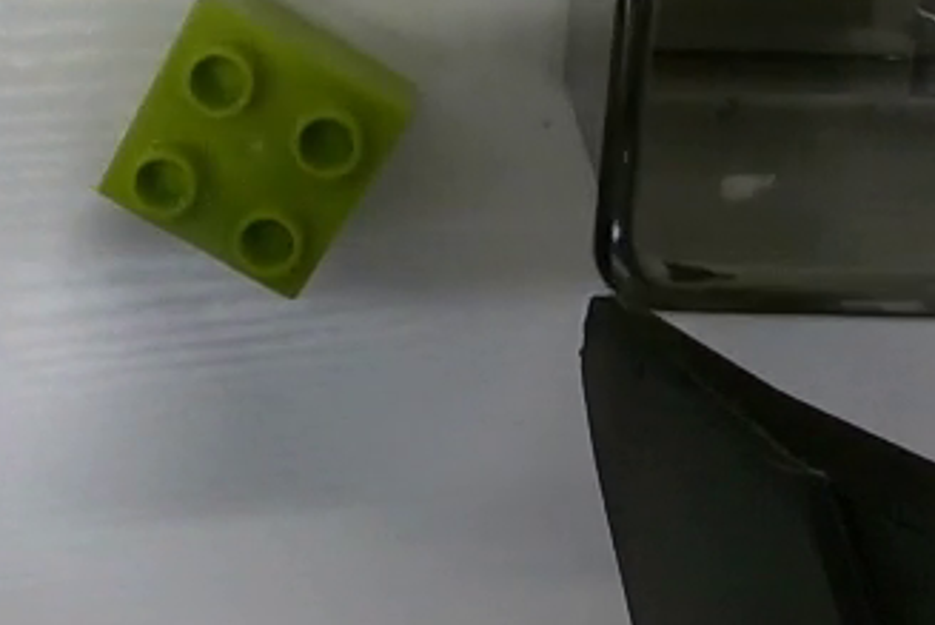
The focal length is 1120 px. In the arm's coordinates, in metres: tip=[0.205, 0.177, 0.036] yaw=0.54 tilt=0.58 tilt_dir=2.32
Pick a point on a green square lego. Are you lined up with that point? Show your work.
Green square lego: at (269, 126)
Spot straight below the gripper: (284, 305)
Offset right in the image ≈ -0.002 m
Offset up in the image ≈ 0.026 m
Image right, in the arm's axes = (cos(yaw), sin(yaw)) = (cos(0.54), sin(0.54)) = (0.858, 0.514)
Image up, in the arm's axes = (-sin(yaw), cos(yaw)) = (-0.514, 0.858)
Move = offset right × image right + offset up × image up = -0.002 × (0.858, 0.514) + 0.026 × (-0.514, 0.858) = (-0.015, 0.021) m
Target = tip + move = (0.205, 0.177) + (-0.015, 0.021) = (0.190, 0.198) m
Distance to move = √((-0.015)² + 0.021²) = 0.026 m
Lined up (within 0.02 m)? 0.026 ≥ 0.02, so no
